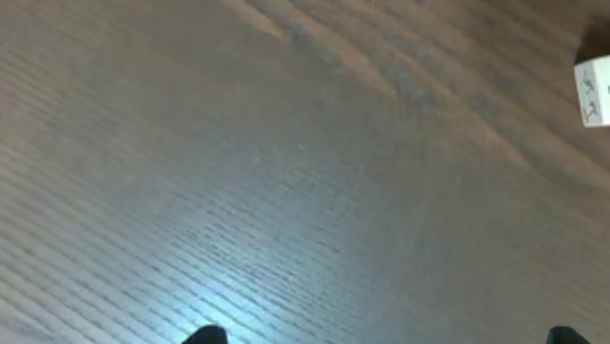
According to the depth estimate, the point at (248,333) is 0.321 metres from the camera.
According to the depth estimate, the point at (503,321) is 0.307 metres from the camera.
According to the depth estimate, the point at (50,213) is 0.329 metres from the camera.
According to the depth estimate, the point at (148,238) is 0.324 metres from the camera.
